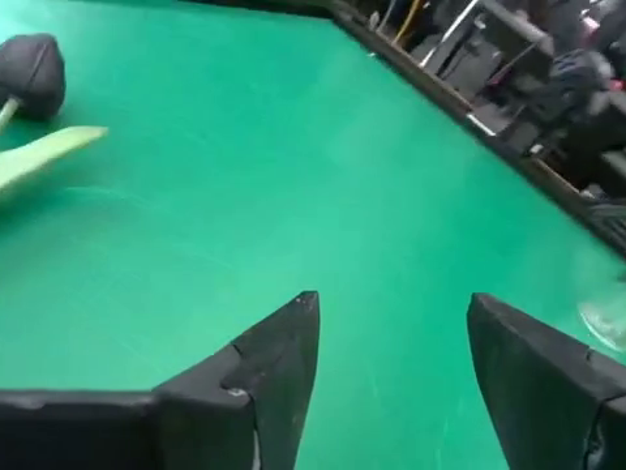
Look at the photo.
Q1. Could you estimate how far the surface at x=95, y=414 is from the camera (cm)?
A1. 4 cm

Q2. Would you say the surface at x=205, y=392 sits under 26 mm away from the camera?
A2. no

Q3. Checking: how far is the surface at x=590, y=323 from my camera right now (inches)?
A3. 15 in

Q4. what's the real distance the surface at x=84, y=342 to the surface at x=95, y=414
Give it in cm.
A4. 16 cm

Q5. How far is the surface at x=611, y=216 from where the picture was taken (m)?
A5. 0.57 m

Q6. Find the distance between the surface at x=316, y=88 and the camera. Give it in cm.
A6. 47 cm

